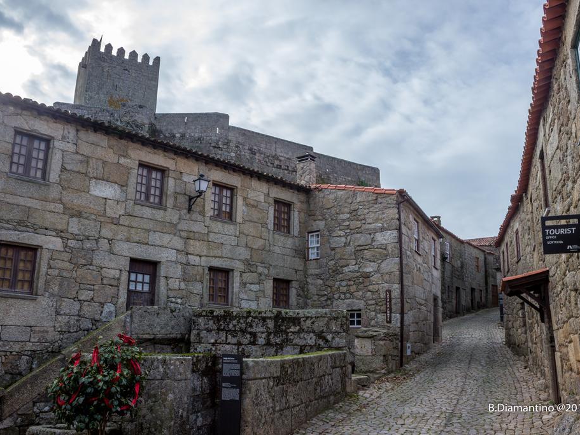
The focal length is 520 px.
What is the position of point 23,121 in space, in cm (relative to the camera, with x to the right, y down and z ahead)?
(-517, -187, 1006)

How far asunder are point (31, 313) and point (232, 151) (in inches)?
626

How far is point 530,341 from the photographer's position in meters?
11.5

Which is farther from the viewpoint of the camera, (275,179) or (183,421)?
(275,179)

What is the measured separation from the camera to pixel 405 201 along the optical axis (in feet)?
45.8

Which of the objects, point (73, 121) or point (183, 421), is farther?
point (73, 121)

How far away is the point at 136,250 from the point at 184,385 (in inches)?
211

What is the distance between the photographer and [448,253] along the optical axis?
26.3m

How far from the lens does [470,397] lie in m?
9.57

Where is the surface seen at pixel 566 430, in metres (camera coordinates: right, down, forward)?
(2.94, 2.26, 5.57)

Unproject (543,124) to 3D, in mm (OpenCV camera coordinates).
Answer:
(3887, -1426, 8030)

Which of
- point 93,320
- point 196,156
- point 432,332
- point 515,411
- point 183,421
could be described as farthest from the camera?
point 432,332

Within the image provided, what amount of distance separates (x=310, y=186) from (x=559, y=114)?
364 inches

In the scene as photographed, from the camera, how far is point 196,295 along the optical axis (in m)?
12.1

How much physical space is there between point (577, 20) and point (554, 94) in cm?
183

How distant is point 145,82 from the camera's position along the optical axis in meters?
29.1

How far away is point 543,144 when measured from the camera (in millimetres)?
8042

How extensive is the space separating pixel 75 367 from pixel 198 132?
2026 cm

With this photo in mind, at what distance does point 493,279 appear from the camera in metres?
32.2

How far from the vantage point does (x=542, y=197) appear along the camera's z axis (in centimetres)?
866

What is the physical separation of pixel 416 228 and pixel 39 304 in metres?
10.2

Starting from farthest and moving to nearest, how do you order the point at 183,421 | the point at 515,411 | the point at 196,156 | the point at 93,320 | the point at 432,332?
the point at 432,332, the point at 196,156, the point at 93,320, the point at 515,411, the point at 183,421
